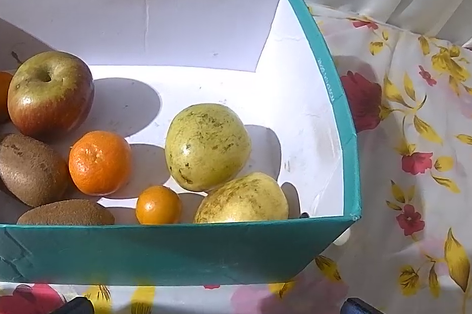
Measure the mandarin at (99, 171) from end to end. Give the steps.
Physical size ≈ 4.4 cm
Endpoints: (99, 131), (99, 195)
Apparent size = 195 − 131 = 64 px
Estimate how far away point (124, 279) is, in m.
0.220
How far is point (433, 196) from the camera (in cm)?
30.6
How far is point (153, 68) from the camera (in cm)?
32.0
